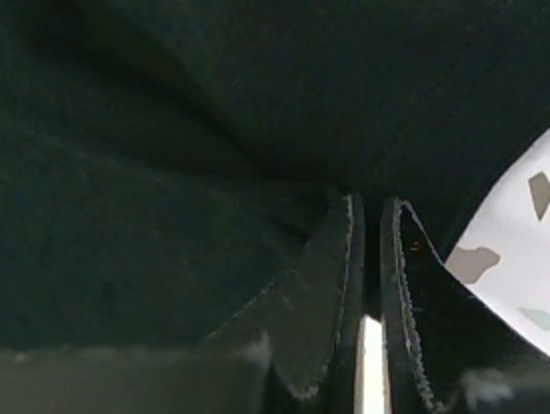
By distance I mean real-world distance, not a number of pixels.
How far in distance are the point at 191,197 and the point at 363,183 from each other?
0.123 feet

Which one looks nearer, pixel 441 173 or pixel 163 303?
pixel 441 173

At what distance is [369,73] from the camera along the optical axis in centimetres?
15.0

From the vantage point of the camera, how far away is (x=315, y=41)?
15.0 cm

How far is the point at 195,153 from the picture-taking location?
169 millimetres

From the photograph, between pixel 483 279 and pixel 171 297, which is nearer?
pixel 483 279

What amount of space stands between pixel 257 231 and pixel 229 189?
0.01 metres

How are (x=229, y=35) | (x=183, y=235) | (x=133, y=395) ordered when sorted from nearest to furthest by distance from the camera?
(x=133, y=395) < (x=229, y=35) < (x=183, y=235)

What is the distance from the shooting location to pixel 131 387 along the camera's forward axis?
0.04 metres

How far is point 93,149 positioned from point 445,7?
8.0 centimetres

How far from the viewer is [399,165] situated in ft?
0.52

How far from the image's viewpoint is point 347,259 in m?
0.11

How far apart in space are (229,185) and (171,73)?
0.086 feet

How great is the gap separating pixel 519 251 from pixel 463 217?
0.01 meters

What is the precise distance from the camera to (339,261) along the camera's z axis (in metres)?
0.11

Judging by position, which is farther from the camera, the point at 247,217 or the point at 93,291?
the point at 93,291

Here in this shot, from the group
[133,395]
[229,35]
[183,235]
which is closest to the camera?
[133,395]

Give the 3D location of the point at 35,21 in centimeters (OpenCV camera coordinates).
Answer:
(-4.9, -3.8, 16.5)

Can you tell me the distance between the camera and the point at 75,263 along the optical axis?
191 mm

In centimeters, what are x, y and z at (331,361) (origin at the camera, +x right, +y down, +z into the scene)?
(0.6, 1.5, 7.8)

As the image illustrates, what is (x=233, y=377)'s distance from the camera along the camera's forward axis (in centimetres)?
3.7

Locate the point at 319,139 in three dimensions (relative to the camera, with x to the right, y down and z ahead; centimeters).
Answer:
(0.9, -1.4, 15.9)

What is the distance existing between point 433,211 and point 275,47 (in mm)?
47
